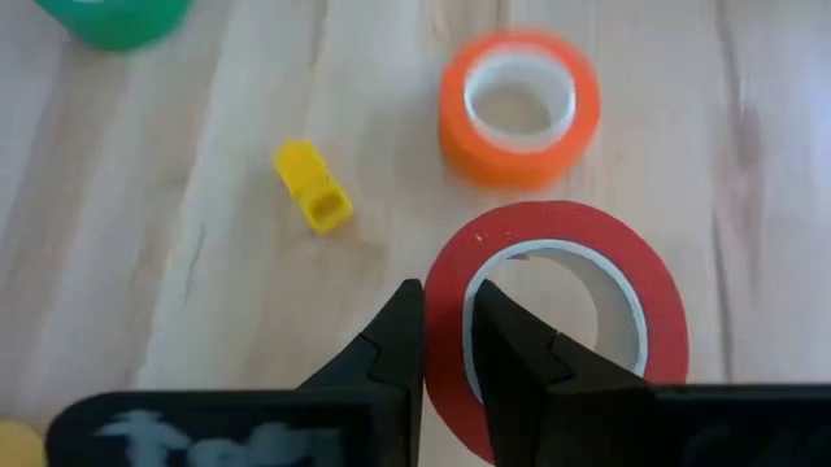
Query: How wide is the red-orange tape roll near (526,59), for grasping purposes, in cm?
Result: 6.0 cm.
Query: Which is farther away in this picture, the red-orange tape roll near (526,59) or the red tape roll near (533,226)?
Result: The red-orange tape roll.
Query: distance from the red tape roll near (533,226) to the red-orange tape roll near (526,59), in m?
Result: 0.097 m.
